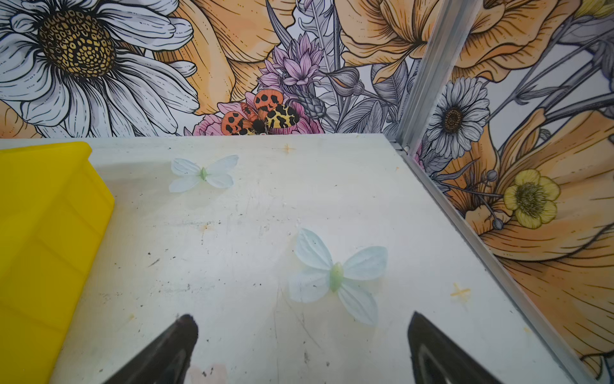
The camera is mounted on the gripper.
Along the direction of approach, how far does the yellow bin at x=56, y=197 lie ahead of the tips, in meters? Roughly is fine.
Around 0.10m.
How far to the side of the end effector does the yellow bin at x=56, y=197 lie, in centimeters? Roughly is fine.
Left: 20cm.
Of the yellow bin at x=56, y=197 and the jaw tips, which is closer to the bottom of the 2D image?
The jaw tips.
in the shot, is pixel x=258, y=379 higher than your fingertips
No.
